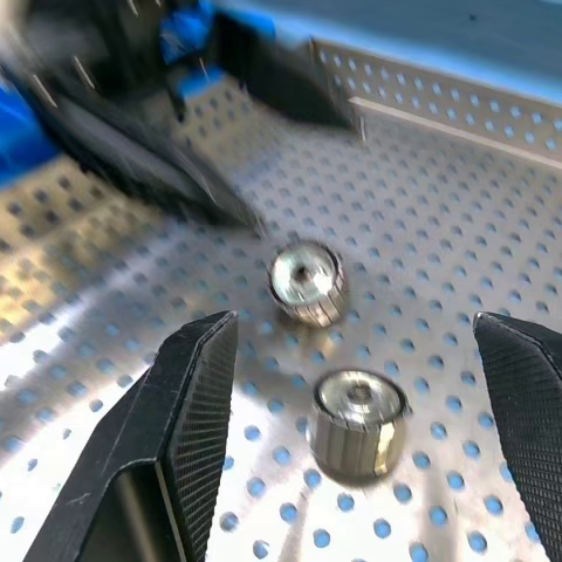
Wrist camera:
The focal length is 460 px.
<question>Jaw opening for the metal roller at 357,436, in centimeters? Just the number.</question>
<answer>3.4</answer>
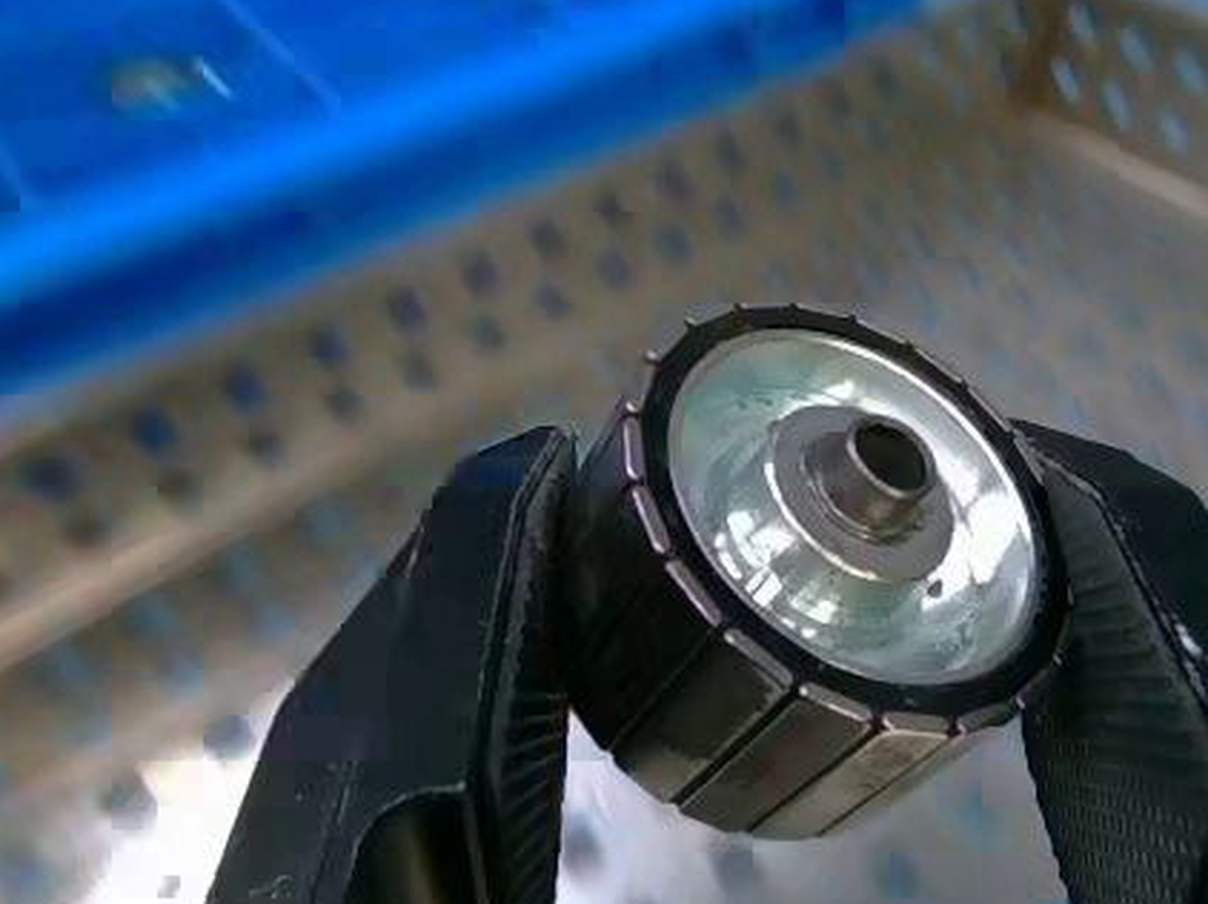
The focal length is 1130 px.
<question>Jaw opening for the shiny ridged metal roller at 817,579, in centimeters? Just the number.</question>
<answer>4.0</answer>
